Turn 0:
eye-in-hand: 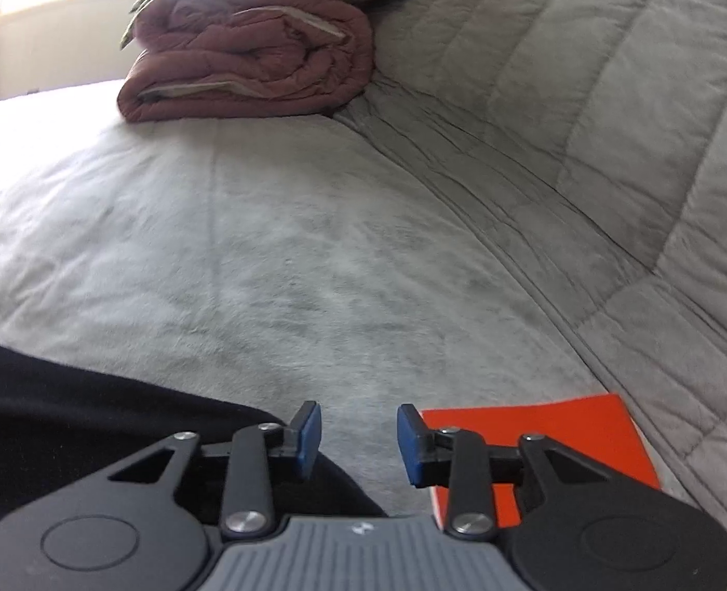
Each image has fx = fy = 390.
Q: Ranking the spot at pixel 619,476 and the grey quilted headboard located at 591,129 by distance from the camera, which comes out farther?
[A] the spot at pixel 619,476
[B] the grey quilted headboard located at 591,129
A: [B] the grey quilted headboard located at 591,129
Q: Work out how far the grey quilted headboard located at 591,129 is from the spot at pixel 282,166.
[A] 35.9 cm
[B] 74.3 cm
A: [A] 35.9 cm
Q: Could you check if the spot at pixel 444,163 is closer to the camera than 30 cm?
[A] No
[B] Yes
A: [A] No
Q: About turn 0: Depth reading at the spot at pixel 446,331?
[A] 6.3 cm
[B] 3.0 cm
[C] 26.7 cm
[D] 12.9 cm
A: [C] 26.7 cm
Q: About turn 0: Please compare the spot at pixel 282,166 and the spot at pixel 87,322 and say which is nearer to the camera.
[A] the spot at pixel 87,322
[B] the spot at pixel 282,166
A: [A] the spot at pixel 87,322
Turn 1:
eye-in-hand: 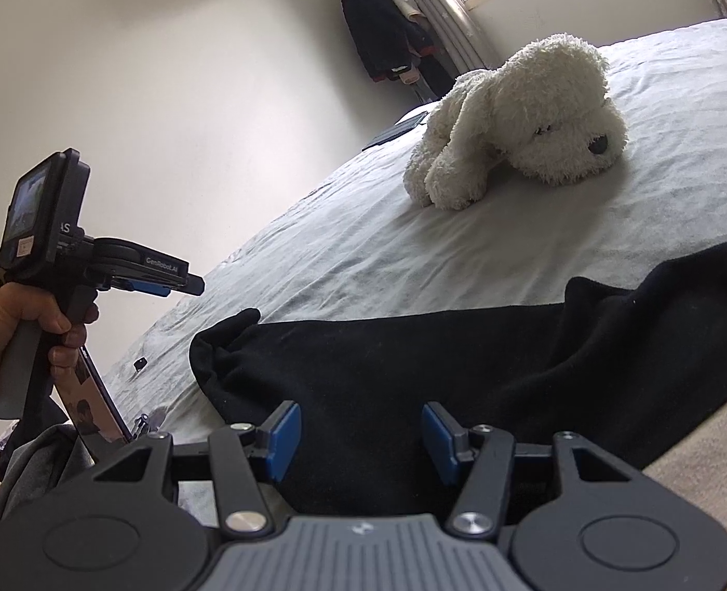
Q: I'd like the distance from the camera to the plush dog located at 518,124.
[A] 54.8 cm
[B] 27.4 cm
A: [B] 27.4 cm
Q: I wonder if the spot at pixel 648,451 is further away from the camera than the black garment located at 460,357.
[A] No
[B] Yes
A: [A] No
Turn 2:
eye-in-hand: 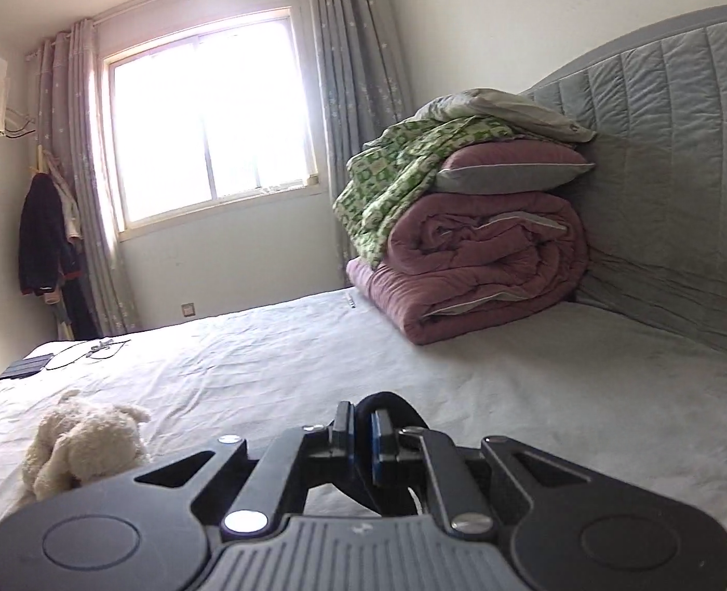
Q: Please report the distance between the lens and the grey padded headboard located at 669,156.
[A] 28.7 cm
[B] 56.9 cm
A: [B] 56.9 cm
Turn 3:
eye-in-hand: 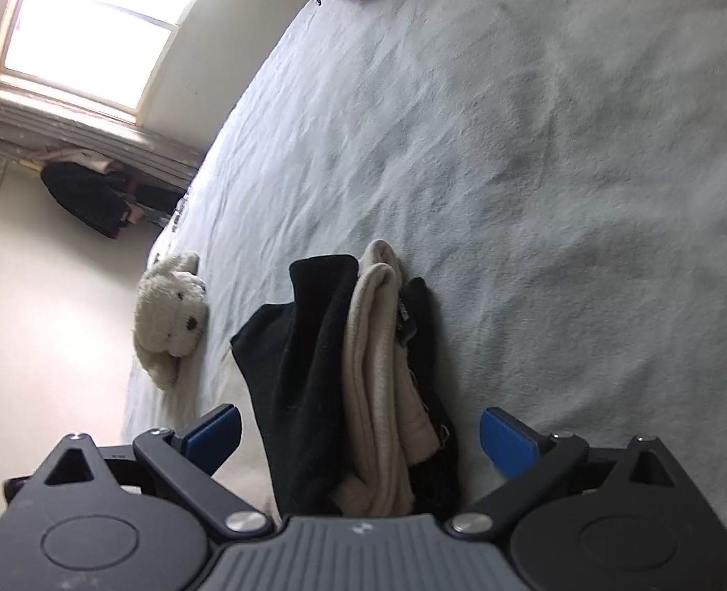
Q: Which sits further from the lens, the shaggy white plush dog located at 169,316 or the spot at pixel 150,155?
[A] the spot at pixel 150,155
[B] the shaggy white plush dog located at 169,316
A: [A] the spot at pixel 150,155
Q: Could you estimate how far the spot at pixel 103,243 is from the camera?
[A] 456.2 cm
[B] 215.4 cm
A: [B] 215.4 cm
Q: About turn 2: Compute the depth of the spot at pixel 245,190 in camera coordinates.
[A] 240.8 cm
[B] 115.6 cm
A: [A] 240.8 cm
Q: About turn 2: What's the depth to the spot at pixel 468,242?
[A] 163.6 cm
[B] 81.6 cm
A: [B] 81.6 cm
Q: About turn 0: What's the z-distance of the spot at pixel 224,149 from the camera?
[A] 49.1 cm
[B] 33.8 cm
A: [A] 49.1 cm
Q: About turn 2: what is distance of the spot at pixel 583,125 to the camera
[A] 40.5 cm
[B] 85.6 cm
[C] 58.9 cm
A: [B] 85.6 cm
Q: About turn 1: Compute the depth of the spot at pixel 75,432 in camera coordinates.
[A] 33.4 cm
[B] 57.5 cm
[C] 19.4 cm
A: [A] 33.4 cm
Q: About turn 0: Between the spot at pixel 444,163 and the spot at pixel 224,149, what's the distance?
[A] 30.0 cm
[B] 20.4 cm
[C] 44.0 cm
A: [A] 30.0 cm
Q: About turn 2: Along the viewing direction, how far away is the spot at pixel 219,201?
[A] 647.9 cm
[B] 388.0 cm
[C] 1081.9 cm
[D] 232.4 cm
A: [D] 232.4 cm
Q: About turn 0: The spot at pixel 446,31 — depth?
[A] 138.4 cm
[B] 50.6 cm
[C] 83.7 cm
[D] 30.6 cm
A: [B] 50.6 cm
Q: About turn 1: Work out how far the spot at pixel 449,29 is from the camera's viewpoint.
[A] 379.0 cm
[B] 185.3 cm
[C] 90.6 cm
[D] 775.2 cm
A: [B] 185.3 cm
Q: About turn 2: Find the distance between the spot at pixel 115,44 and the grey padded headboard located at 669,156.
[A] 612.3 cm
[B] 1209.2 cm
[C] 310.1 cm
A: [C] 310.1 cm
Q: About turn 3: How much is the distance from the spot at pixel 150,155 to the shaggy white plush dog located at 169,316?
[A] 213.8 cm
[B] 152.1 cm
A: [A] 213.8 cm
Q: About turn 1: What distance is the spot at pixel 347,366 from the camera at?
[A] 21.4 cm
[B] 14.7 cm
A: [A] 21.4 cm
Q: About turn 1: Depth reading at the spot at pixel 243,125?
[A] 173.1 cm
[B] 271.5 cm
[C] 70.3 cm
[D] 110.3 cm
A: [A] 173.1 cm
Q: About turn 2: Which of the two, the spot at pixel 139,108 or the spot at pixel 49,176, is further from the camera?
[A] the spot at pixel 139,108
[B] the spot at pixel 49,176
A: [A] the spot at pixel 139,108
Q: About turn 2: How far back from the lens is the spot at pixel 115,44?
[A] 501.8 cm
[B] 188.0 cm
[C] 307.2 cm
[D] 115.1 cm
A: [B] 188.0 cm
